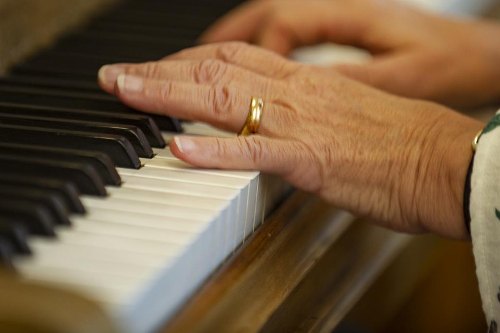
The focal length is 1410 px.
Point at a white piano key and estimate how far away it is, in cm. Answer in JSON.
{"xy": [207, 181], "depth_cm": 55.4}
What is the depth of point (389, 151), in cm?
57.6
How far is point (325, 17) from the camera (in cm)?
69.6
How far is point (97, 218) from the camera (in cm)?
52.0
